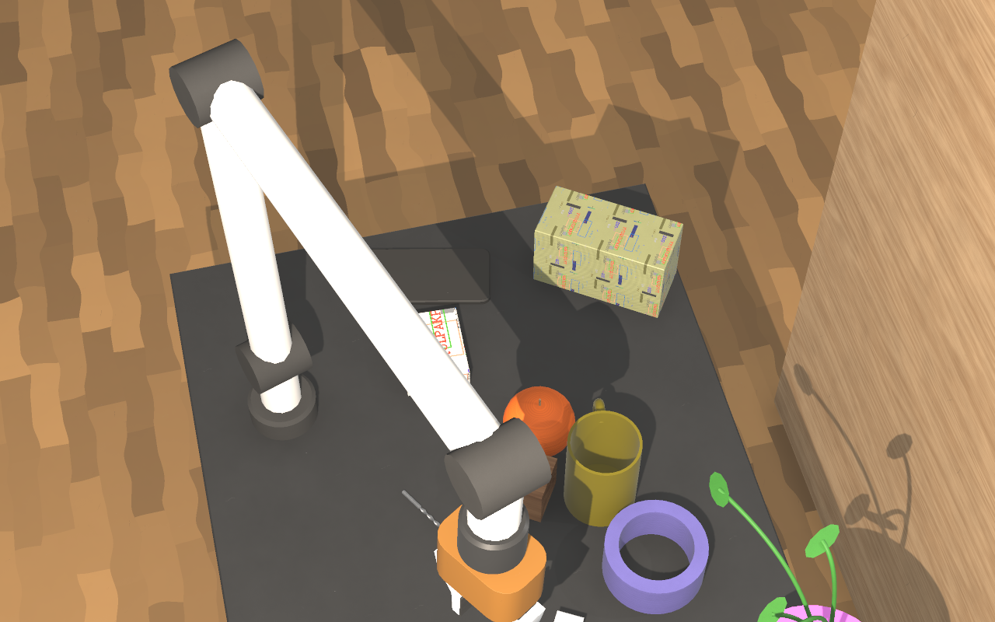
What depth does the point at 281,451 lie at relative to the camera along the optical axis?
1.83m

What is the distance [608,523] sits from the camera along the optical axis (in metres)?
1.77

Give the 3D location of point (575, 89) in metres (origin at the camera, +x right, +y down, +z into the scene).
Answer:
(0.134, -0.380, 2.936)

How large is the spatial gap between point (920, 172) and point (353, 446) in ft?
2.24

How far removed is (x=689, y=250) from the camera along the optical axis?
8.987 ft

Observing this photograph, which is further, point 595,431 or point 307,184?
point 595,431

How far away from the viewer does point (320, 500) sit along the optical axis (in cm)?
179.6

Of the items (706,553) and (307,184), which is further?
(706,553)

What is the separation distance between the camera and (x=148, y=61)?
2.97 metres

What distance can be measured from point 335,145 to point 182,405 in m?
0.55

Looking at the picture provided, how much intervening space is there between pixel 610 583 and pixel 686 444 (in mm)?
194

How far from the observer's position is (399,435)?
184.1cm

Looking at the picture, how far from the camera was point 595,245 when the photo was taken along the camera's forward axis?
1.87 meters

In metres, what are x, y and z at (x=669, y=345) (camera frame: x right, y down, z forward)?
(0.192, 0.039, 1.909)

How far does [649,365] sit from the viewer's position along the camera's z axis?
1.89m

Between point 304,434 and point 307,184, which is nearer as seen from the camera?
point 307,184

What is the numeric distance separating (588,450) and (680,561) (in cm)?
14.8
